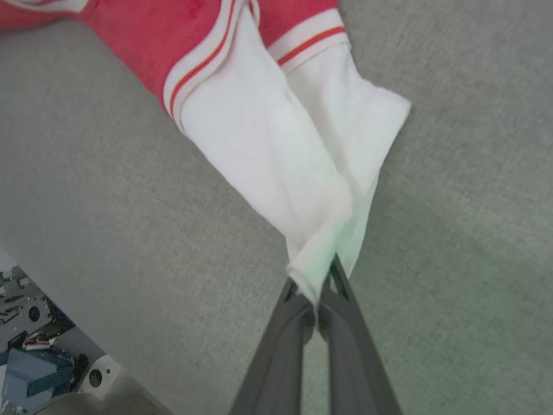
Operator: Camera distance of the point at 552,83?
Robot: 116 mm
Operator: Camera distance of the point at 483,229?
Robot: 119 mm
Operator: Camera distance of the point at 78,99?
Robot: 203 mm
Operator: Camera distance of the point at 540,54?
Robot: 119 mm
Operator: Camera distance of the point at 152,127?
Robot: 180 mm
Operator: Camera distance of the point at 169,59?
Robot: 134 mm
